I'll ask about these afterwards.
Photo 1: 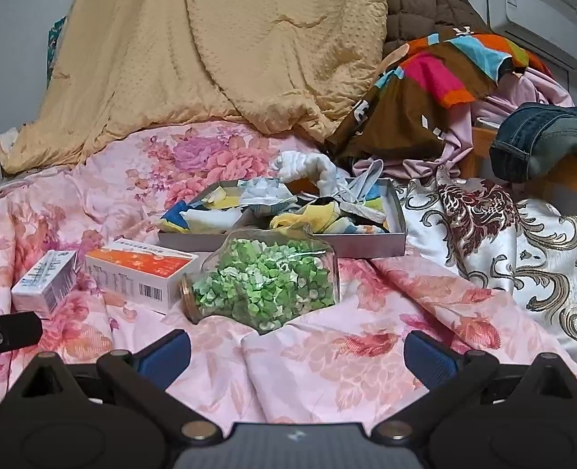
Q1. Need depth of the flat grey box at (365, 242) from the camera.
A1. 40.1 centimeters.

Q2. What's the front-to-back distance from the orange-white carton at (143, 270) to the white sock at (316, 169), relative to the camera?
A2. 10.4 centimeters.

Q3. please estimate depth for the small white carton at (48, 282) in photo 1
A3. 30.5 centimeters.

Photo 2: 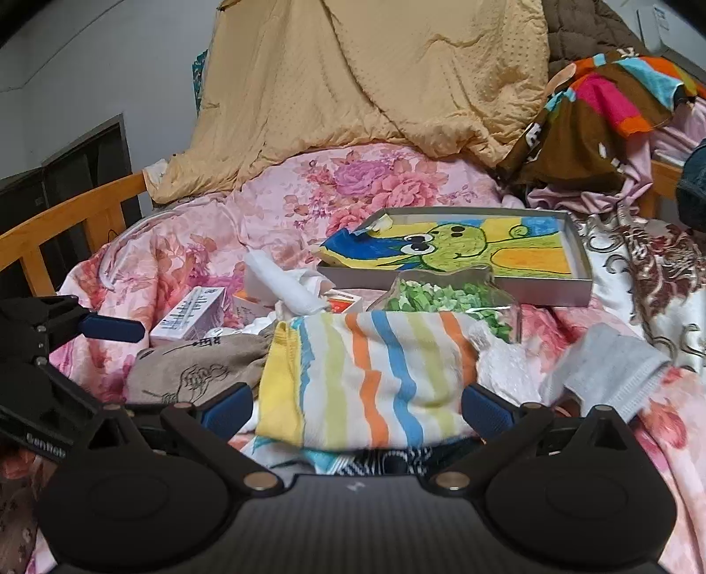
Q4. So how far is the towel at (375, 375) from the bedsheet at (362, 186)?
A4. 56.8 centimeters.

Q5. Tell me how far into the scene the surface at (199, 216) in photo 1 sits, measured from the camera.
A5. 47.7 centimeters.

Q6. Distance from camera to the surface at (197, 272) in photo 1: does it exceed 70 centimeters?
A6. Nope.

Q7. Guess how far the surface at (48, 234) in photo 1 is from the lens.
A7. 40.3 centimeters.

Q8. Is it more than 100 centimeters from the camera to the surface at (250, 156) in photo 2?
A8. Nope.

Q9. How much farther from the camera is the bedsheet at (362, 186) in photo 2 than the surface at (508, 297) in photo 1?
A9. 42.5 centimeters.

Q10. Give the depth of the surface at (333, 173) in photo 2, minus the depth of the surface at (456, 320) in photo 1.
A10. 44.9 centimeters.

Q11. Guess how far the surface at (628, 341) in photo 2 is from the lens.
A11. 18.9 centimeters.

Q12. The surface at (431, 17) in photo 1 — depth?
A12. 72.4 centimeters.

